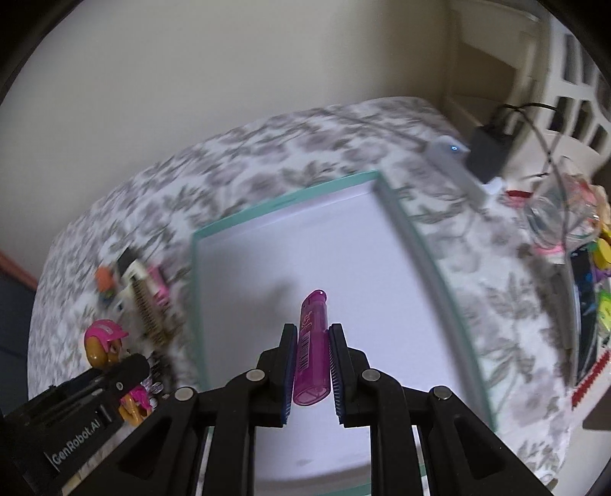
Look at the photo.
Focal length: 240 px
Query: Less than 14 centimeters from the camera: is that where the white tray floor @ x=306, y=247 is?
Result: no
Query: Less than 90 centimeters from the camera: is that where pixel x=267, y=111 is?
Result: yes
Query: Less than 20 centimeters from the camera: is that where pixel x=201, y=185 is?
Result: no
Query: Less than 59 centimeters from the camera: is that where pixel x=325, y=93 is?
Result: yes
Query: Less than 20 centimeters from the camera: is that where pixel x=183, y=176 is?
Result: no
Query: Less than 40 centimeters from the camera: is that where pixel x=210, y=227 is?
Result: yes
